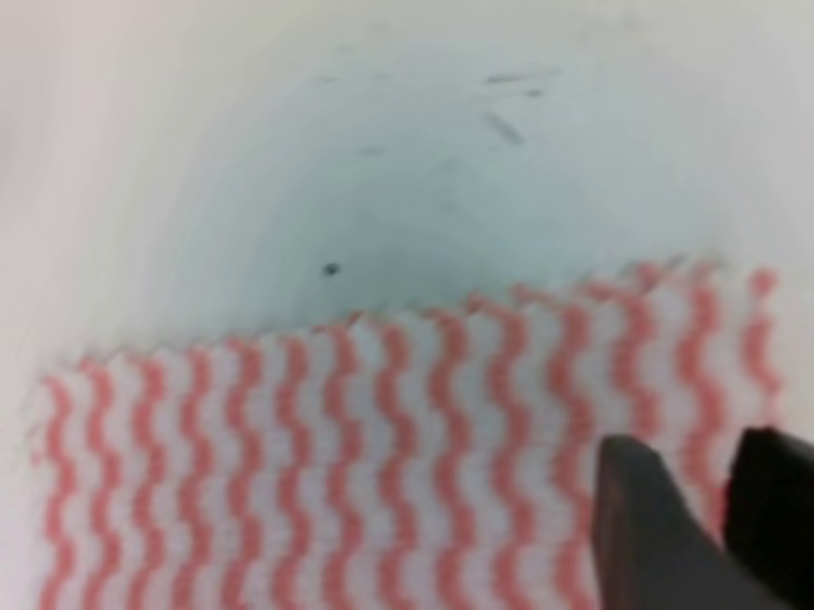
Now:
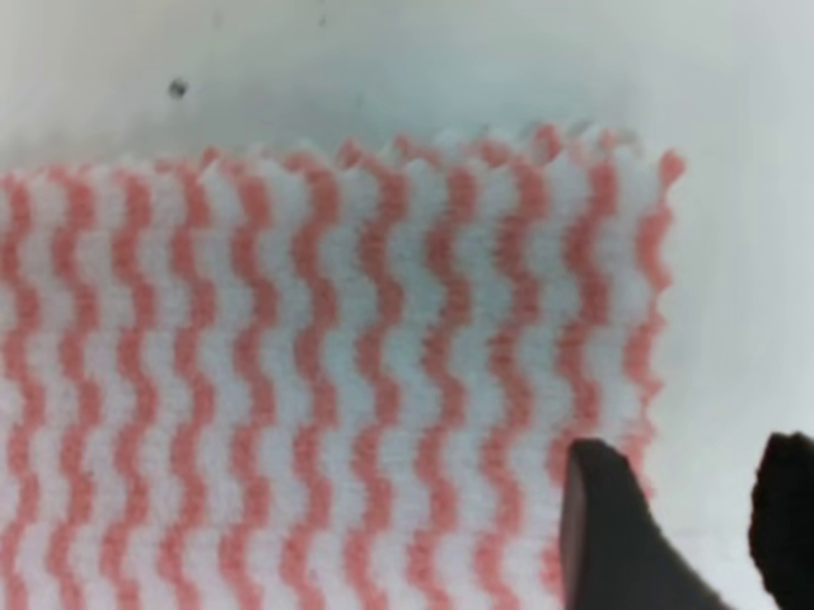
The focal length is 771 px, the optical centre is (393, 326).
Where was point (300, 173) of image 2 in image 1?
[433, 321]
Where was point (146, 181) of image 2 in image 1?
[304, 341]
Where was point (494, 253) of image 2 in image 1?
[609, 374]
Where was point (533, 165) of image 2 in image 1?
[636, 296]
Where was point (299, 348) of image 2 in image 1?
[437, 474]
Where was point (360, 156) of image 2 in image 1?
[482, 304]
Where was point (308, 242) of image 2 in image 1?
[441, 378]
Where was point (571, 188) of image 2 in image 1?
[674, 311]
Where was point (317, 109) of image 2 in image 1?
[444, 271]
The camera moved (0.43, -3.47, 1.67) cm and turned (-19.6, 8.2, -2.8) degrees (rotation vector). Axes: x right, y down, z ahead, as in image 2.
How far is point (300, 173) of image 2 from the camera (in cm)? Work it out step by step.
Match in image 1: (433, 321)
Lens distortion: small
Without the rotation = (433, 321) rotated by (19.6, -8.2, 2.8) degrees = (327, 44)
Shift in y = 44 - 173 = -129 px
Pixels from centre = 44 - 326 = -282 px
Depth = (focal length * move down - pixels from centre * move ahead) / shift = (771 * (-3.47) - (-282) * 1.67) / (-129) = (-2675.37 - (-470.94)) / (-129) = -2204.43 / (-129) = 17.1 cm
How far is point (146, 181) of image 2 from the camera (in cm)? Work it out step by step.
Match in image 1: (304, 341)
Lens distortion: small
Without the rotation = (304, 341) rotated by (19.6, -8.2, 2.8) degrees = (186, 57)
Shift in y = 57 - 181 = -124 px
Pixels from centre = 57 - 326 = -269 px
Depth = (focal length * move down - pixels from centre * move ahead) / shift = (771 * (-3.47) - (-269) * 1.67) / (-124) = (-2675.37 - (-449.23)) / (-124) = -2226.14 / (-124) = 18.0 cm
